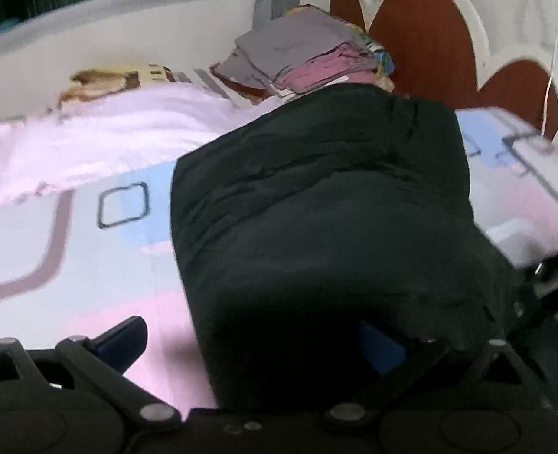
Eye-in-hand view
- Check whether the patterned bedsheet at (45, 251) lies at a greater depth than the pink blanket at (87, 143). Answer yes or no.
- no
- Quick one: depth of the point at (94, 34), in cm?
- 117.3 cm
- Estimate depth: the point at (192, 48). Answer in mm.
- 1456 mm
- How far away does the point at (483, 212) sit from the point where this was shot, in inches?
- 15.9 in
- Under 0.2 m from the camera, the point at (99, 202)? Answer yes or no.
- no
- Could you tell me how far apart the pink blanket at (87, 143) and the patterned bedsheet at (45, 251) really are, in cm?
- 30.3 cm
